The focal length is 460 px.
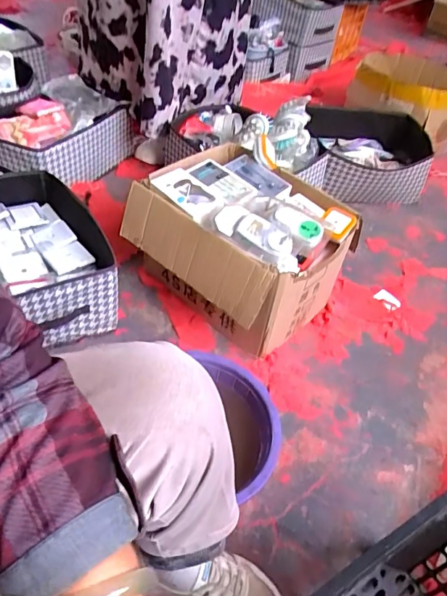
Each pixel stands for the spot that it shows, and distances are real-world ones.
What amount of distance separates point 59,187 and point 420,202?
1.14 metres

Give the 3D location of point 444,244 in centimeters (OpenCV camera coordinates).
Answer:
(70.4, -17.0, 146.3)

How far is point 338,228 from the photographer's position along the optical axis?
3.086ft

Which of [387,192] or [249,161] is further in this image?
[387,192]

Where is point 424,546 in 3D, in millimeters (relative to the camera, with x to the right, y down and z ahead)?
(276, 341, 629)

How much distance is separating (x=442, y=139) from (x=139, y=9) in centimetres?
111.2

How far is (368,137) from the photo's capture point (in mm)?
1576

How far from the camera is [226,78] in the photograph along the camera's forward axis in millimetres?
1428

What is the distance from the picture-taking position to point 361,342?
42.14 inches

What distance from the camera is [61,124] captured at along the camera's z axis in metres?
1.38

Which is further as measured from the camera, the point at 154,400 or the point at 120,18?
the point at 120,18

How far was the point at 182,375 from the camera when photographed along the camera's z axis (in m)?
0.37

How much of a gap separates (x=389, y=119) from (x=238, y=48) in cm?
55.5

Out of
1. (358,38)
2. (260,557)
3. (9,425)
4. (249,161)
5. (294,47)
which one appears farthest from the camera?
(358,38)

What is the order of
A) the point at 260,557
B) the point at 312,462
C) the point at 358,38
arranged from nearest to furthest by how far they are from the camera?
the point at 260,557, the point at 312,462, the point at 358,38

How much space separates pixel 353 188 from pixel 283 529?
40.48 inches

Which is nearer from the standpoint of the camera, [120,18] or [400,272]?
[400,272]

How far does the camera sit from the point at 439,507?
0.53 metres

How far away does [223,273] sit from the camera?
2.833 ft

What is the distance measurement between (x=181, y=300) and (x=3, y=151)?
677 millimetres

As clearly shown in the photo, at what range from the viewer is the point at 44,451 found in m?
0.29

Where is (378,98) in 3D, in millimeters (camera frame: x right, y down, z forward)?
(517, -664, 1532)

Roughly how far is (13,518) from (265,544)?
22.56 inches
